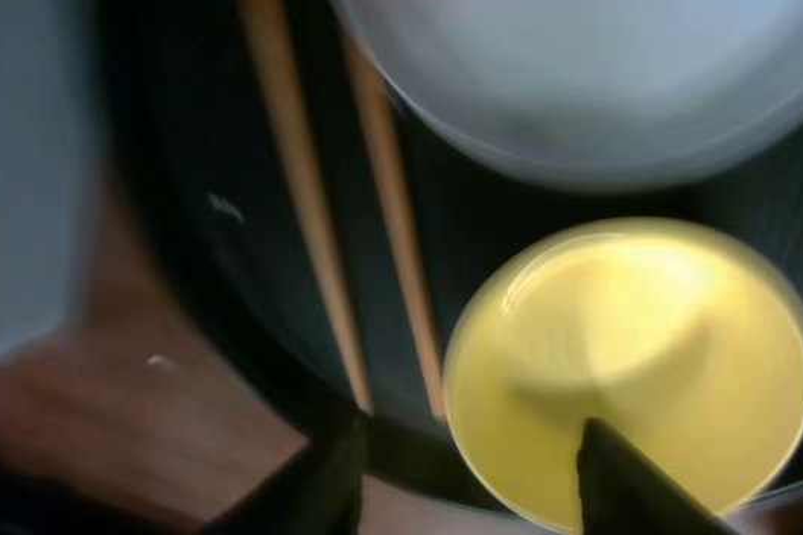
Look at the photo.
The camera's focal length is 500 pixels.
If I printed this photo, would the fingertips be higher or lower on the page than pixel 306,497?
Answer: Higher
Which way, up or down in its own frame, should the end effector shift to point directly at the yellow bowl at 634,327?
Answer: Down
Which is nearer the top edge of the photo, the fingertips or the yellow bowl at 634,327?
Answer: The yellow bowl at 634,327
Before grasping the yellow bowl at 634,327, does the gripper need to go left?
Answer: Nope
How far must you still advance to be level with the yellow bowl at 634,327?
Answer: 103 mm
